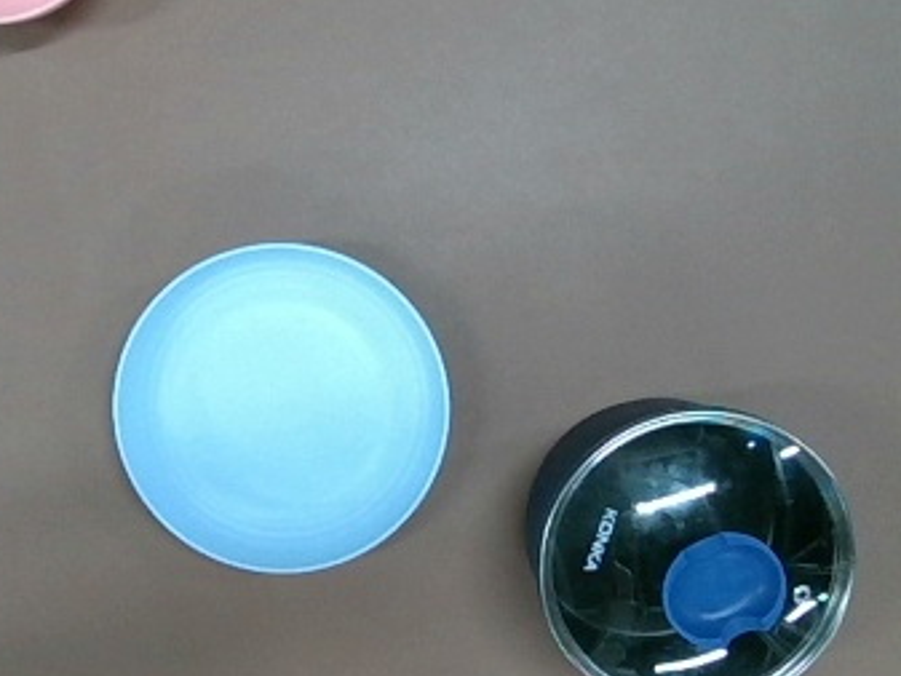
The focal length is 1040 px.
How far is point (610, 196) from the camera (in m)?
0.615
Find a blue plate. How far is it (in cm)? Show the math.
Pixel: (282, 404)
Edge pixels: (113, 407), (447, 407)
Apparent size = 447 − 113 = 334 px
Actual size ≈ 20.0 cm
Depth = focal length × actual size / apparent size = 1040 × 20.0 / 334 = 62.3 cm
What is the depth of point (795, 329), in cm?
62.4
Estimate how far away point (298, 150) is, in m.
0.616
